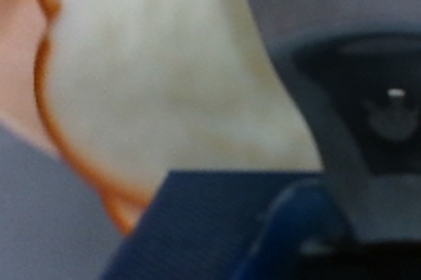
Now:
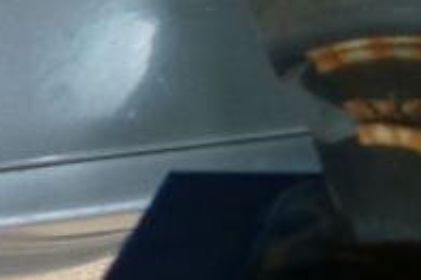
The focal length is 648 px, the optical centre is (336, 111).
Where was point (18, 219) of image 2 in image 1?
out of view
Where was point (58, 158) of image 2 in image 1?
out of view
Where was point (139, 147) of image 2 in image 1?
out of view
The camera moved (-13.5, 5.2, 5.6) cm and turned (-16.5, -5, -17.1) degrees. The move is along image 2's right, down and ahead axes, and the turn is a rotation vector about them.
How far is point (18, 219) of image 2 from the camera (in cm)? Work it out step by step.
Same point in image 1: out of view, so can't triangulate
Estimated depth ≈ 11.0 cm
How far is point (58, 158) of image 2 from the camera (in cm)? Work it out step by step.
Same point in image 1: out of view, so can't triangulate
Estimated depth ≈ 10.7 cm
